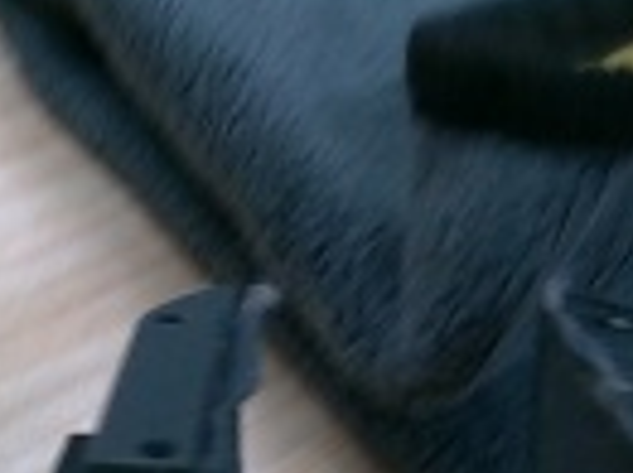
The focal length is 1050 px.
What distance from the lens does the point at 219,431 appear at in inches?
3.12

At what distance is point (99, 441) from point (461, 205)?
0.051m

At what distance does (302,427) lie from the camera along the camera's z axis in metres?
0.140

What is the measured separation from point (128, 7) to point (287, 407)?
0.210ft

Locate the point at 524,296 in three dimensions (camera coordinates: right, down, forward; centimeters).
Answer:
(2.3, 0.7, 11.7)

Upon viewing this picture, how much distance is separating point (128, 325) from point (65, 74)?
1.90 inches

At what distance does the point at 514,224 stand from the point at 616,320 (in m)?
0.019

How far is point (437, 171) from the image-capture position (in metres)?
0.114

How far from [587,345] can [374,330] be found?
0.135 ft

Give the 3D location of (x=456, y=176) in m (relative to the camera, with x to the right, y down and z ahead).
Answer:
(0.015, -0.006, 0.112)

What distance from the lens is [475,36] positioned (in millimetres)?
117

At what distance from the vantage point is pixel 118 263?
153mm

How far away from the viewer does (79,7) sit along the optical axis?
0.166 metres

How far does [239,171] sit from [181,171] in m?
0.015

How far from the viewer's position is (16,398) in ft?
0.437

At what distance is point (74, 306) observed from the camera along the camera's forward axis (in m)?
0.145

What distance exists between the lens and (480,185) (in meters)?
0.111

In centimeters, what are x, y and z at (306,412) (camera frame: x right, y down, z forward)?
(-0.1, 2.4, 14.2)
